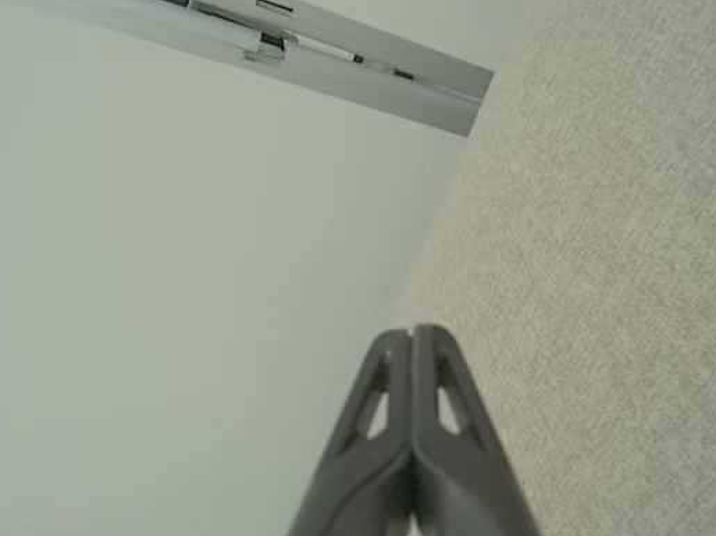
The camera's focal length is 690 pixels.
Q1. So how far away from us is point 121,315 in this picture? Roughly is fine. Reply in plain English.
A1. Somewhere near 0.82 m.

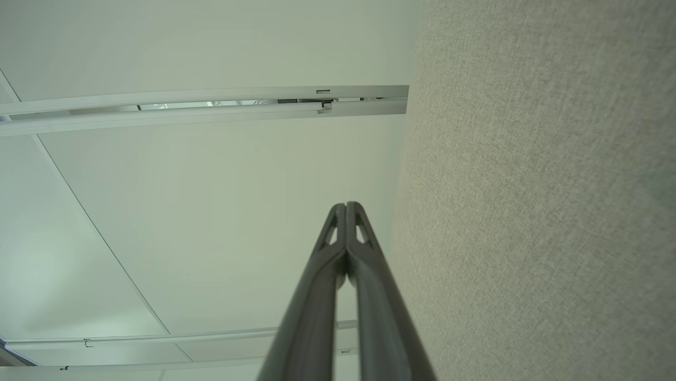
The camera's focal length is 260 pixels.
Q2. So how far away from us is point 565,223 in this picture? Roughly is fine. Reply in plain English.
A2. Somewhere near 0.14 m.

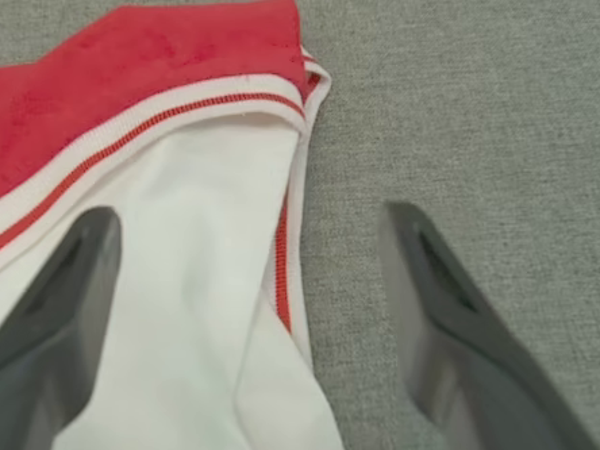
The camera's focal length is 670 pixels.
Q3. So how far away from us is point 496,152 in this picture? Roughly is fine. Reply in plain English.
A3. Somewhere near 0.21 m.

